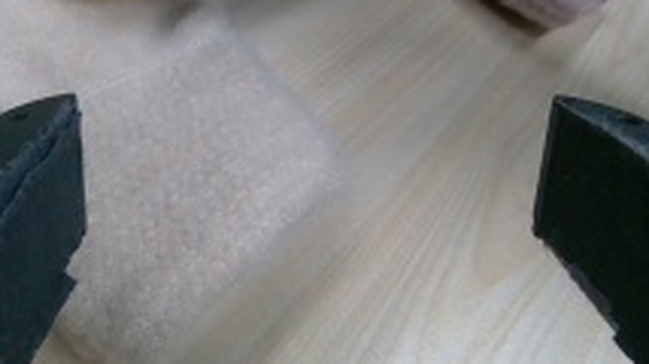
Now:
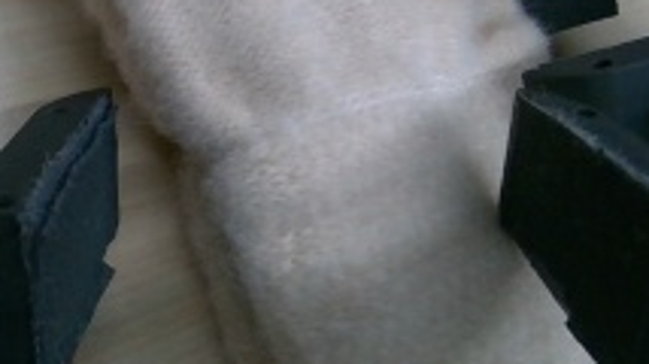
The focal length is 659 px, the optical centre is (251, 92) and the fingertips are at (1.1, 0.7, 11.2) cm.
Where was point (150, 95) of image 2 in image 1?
out of view
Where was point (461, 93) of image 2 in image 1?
[153, 72]
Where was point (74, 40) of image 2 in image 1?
out of view
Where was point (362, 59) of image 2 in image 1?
[53, 80]
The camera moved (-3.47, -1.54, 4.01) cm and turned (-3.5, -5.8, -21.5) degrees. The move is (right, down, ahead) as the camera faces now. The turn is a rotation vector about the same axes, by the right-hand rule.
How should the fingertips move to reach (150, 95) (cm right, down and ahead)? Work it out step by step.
Same point in image 1: out of view, so can't triangulate
Estimated depth ≈ 8.2 cm
Right of the camera = (x − centre x) × depth ÷ focal length = (150 − 251) × 8.2 ÷ 659 = -1.3 cm
Down from the camera = (y − centre y) × depth ÷ focal length = (95 − 92) × 8.2 ÷ 659 = 0.0 cm
Offset = (right, down, depth) − fingertips = (-1.3, 0.0, 8.2) − (1.1, 0.7, 11.2) = (-2.4, -0.7, -3.0) cm
Would closing now pinch that exact spot? maybe
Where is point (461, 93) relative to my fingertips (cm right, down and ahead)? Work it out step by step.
Same point in image 1: (153, 72)
Lens distortion: small
Without the rotation = (153, 72) rotated by (3.5, 5.8, 21.5) degrees = (240, 11)
Disparity in x = 240 − 461 = -221 px
Pixels from centre = 240 − 251 = -11 px
Depth = (focal length × move right − pixels from centre × move ahead) ÷ disparity = (659 × (-3.47) − (-11) × 4.01) ÷ (-221) = (-2286.73 − (-44.11)) ÷ (-221) = -2242.62 ÷ (-221) = 10.1 cm
Right of the camera = (x − centre x) × depth ÷ focal length = (461 − 251) × 10.1 ÷ 659 = 3.2 cm
Down from the camera = (y − centre y) × depth ÷ focal length = (93 − 92) × 10.1 ÷ 659 = 0.0 cm
Offset = (right, down, depth) − fingertips = (3.2, 0.0, 10.1) − (1.1, 0.7, 11.2) = (2.1, -0.7, -1.1) cm
Would closing now pinch that exact spot? maybe
